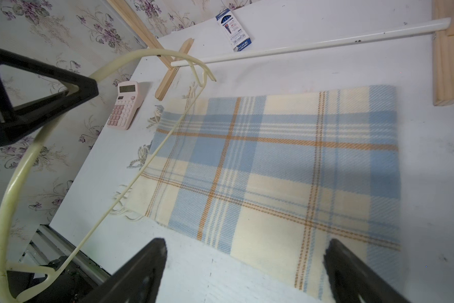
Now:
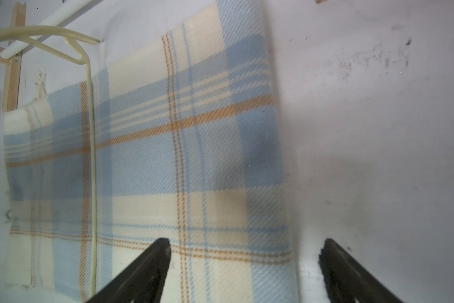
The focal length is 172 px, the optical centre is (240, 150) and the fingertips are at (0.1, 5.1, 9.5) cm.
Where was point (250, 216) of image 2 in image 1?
[372, 213]
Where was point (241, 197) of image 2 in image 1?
[365, 200]
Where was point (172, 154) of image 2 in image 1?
[312, 159]
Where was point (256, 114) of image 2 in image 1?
[387, 153]
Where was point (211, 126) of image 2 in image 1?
[350, 151]
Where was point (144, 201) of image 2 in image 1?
[280, 183]
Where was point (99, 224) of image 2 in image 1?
[230, 188]
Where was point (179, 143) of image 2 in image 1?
[319, 154]
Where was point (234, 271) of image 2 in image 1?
[353, 246]
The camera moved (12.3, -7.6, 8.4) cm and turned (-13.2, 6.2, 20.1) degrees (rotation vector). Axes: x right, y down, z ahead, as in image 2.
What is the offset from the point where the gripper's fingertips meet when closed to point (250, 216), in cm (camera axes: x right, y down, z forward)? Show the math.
In image 1: (372, 213)
Lens distortion: small
With the camera's turn undone = (372, 213) rotated by (13.2, -6.2, -20.1) degrees = (348, 128)
Shift in x = 348 − 250 = 98 px
Pixels from centre = 348 − 240 = 108 px
Depth = (focal length × move right − pixels from centre × move ahead) / shift = (172 × 12.3 − 108 × 8.4) / 98 = (2115.6 − 907.2) / 98 = 1208.4 / 98 = 12.3 cm
Right of the camera ≈ 0.7 cm
Down from the camera ≈ 4.4 cm
From the fingertips = (right, down, depth) − fingertips = (0.7, 4.4, 12.3) − (0.1, 5.1, 9.5) = (0.6, -0.7, 2.8) cm
Between the fingers? no
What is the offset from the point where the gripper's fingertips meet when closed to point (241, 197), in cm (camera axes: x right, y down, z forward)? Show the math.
In image 1: (365, 200)
Lens distortion: small
With the camera's turn undone = (365, 200) rotated by (13.2, -6.2, -20.1) degrees = (340, 119)
Shift in x = 340 − 241 = 99 px
Pixels from centre = 340 − 240 = 100 px
Depth = (focal length × move right − pixels from centre × move ahead) / shift = (172 × 12.3 − 100 × 8.4) / 99 = (2115.6 − 840) / 99 = 1275.6 / 99 = 12.9 cm
Right of the camera ≈ 0.0 cm
Down from the camera ≈ 3.3 cm
From the fingertips = (right, down, depth) − fingertips = (0.0, 3.3, 12.9) − (0.1, 5.1, 9.5) = (-0.1, -1.8, 3.4) cm
Between the fingers? no
